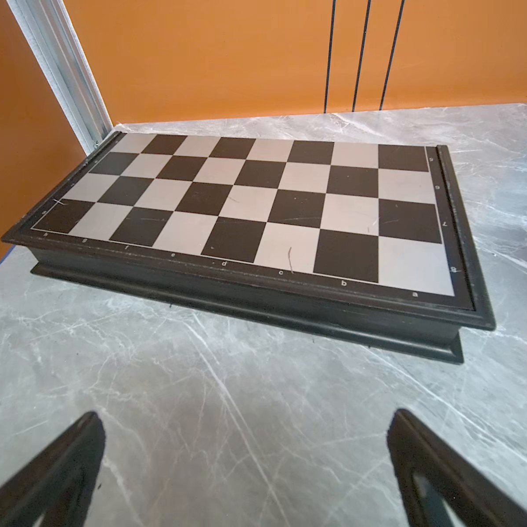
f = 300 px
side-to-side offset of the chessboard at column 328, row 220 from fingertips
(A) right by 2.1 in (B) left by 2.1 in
(A) right by 2.1 in

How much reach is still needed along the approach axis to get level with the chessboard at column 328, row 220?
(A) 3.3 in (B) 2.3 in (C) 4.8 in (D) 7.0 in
(C) 4.8 in

